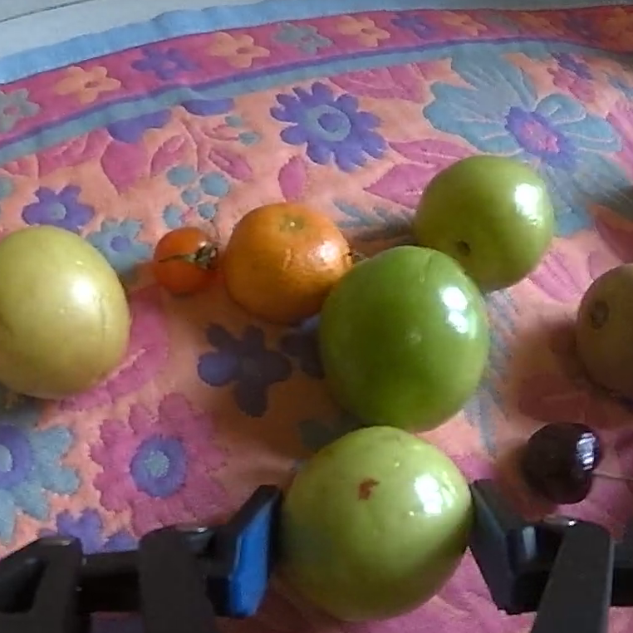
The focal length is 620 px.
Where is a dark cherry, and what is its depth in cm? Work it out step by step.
Position in the image: (562, 461)
Edges: (543, 497), (570, 423)
Size in the image = √((570 - 543)² + (497 - 423)²) = 79 px
True size ≈ 2.6 cm
Depth = focal length × true size / size in the image = 620 × 2.6 / 79 = 20.4 cm
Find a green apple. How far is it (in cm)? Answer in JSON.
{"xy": [374, 515], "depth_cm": 12.4}
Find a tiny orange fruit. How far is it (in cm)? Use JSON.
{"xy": [184, 259], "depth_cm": 18.2}
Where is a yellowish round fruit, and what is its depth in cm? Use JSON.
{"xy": [46, 311], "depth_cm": 14.0}
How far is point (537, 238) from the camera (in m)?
0.208
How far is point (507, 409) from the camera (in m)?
0.210
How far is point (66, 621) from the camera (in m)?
0.071
